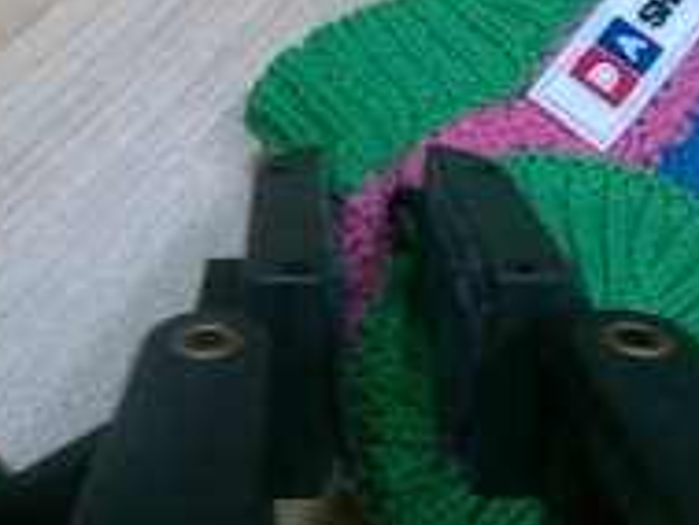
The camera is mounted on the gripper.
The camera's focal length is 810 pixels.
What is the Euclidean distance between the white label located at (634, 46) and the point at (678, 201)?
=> It comes to 2.6 centimeters.
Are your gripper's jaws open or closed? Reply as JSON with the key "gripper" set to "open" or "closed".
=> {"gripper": "open"}
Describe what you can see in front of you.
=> A knitted item in green, pink and a bit of blue rests on a pale surface with a wood-like grain. A white label with red and blue squares is on the knit near the top right. My two dark gripper jaws reach in from the bottom, over part of the knit.
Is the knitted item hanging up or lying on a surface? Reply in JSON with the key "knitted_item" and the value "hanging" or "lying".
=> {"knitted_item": "lying"}
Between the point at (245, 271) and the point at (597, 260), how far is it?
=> I'd say 4.5 centimeters.
